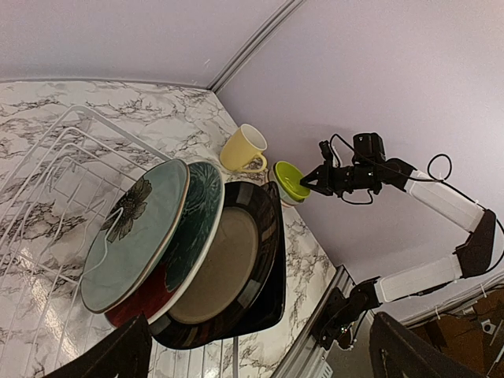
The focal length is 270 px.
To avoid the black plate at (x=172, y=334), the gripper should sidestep right.
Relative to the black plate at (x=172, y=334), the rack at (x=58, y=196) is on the left in the image.
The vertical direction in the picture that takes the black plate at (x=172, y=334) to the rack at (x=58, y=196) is up.
